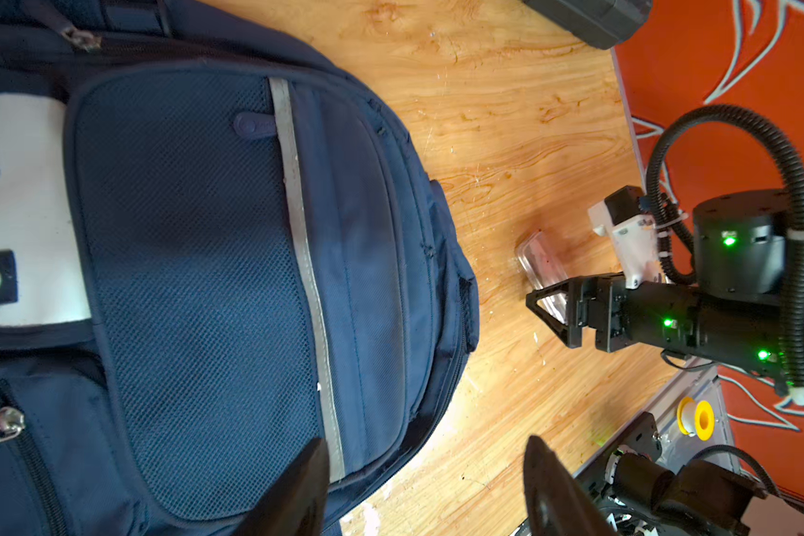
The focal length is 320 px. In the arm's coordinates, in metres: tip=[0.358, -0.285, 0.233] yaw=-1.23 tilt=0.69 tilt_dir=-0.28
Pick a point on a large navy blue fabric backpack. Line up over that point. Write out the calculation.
Large navy blue fabric backpack: at (220, 284)
Going straight down, the gripper lands at: (338, 376)
Gap right in the image ≈ -0.065 m
Gap up in the image ≈ 0.052 m
Image right, in the arm's axes = (cos(yaw), sin(yaw)) = (cos(-1.23), sin(-1.23)) = (0.334, -0.942)
Image up, in the arm's axes = (-sin(yaw), cos(yaw)) = (0.942, 0.334)
Move = gap right × image right + gap up × image up = -0.065 × (0.334, -0.942) + 0.052 × (0.942, 0.334) = (0.027, 0.079) m
Goal = tip + move = (0.358, -0.285) + (0.027, 0.079) = (0.385, -0.206) m
Distance to move = √(0.027² + 0.079²) = 0.083 m
Already lined up (within 0.02 m)? 0.083 ≥ 0.02, so no
